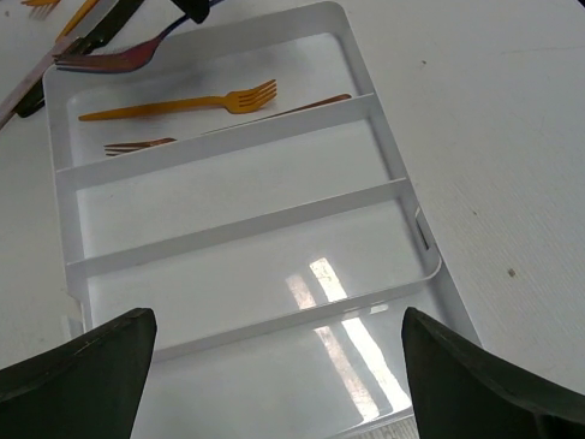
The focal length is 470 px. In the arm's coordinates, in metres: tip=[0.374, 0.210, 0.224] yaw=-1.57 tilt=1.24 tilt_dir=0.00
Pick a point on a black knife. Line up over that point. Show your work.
Black knife: at (126, 6)
Spot straight below the gripper: (291, 389)
Offset right in the picture ≈ -0.165 m
Offset up in the picture ≈ 0.360 m
Picture right, in the arm's axes = (cos(yaw), sin(yaw)) = (cos(-1.57), sin(-1.57)) = (0.001, -1.000)
Picture up, in the arm's axes = (-sin(yaw), cos(yaw)) = (1.000, 0.001)
Move = offset right × picture right + offset up × picture up = -0.165 × (0.001, -1.000) + 0.360 × (1.000, 0.001) = (0.360, 0.165) m
Target = tip + move = (0.374, 0.210) + (0.360, 0.165) = (0.734, 0.375) m
Distance to move = √(0.360² + 0.165²) = 0.396 m
Already lined up (within 0.02 m)? 0.396 ≥ 0.02, so no
